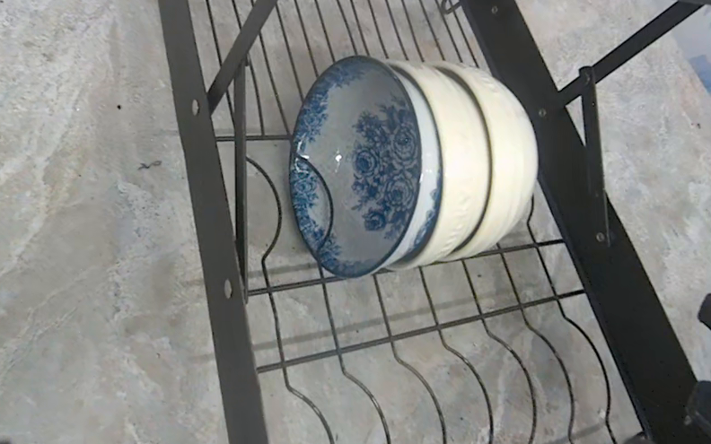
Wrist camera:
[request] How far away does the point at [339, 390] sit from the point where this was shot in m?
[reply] Measured from the camera, the point at [339, 390] is 0.362 m away.
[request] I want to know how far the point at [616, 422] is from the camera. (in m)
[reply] From the lens, the point at [616, 422] is about 0.452 m away.
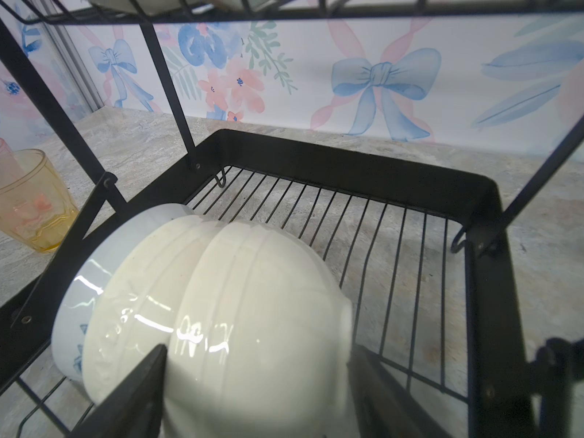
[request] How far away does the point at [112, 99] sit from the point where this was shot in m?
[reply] Measured from the camera, the point at [112, 99] is 0.581 m away.
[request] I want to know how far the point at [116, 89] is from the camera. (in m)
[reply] From the lens, the point at [116, 89] is about 0.557 m away.
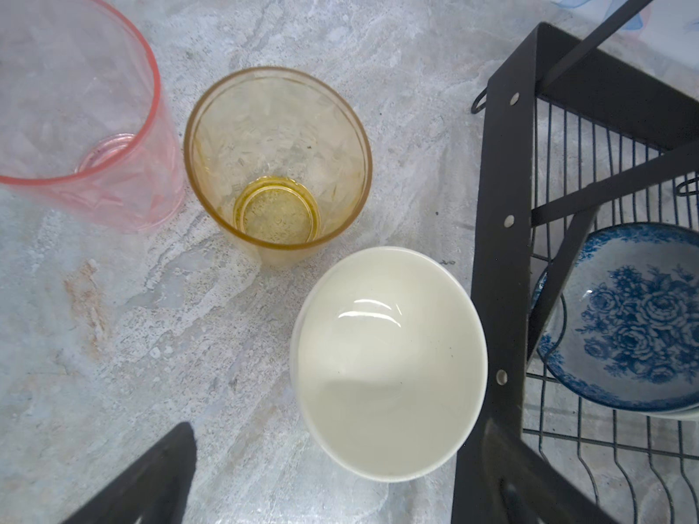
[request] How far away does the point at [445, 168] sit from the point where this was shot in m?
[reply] Measured from the camera, the point at [445, 168] is 0.270 m away.
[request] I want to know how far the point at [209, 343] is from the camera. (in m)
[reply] From the lens, the point at [209, 343] is about 0.189 m away.
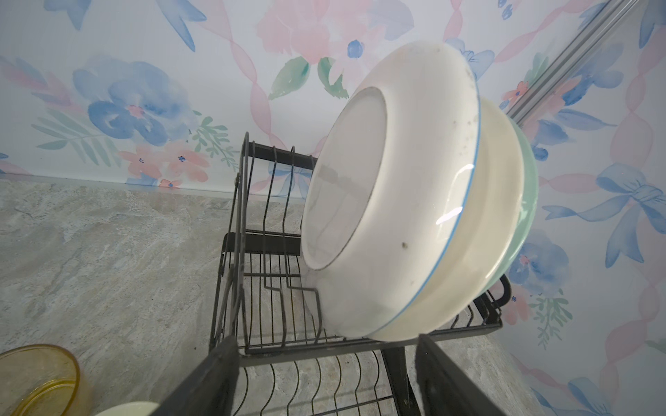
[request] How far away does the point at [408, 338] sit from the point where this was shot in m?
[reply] Measured from the camera, the point at [408, 338] is 0.145 m away.
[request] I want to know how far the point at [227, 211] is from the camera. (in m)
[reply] From the lens, the point at [227, 211] is about 0.494 m away.
